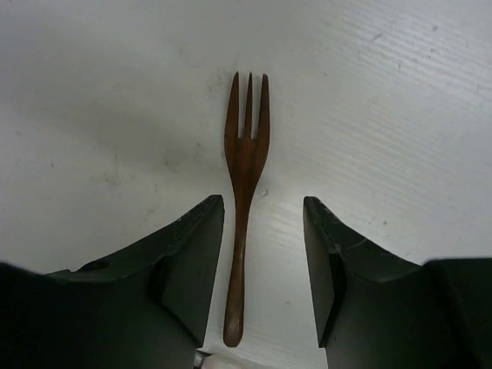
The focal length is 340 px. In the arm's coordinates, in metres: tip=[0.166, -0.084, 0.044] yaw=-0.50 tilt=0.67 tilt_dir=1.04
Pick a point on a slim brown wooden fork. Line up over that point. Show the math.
Slim brown wooden fork: at (245, 153)
Spot straight below the gripper: (269, 177)
Offset right in the image ≈ -0.013 m
Offset up in the image ≈ 0.015 m
Image right, in the arm's axes = (cos(yaw), sin(yaw)) = (cos(-0.50), sin(-0.50)) = (0.878, -0.479)
Image up, in the arm's axes = (-sin(yaw), cos(yaw)) = (0.479, 0.878)
Move = offset right * image right + offset up * image up = -0.013 * (0.878, -0.479) + 0.015 * (0.479, 0.878) = (-0.004, 0.019) m
Target = tip + move = (0.166, -0.084) + (-0.004, 0.019) = (0.162, -0.065) m
Distance to move = sqrt((-0.004)^2 + 0.019^2) = 0.019 m
Lined up to begin with (within 0.02 m)? 0.019 < 0.02, so yes
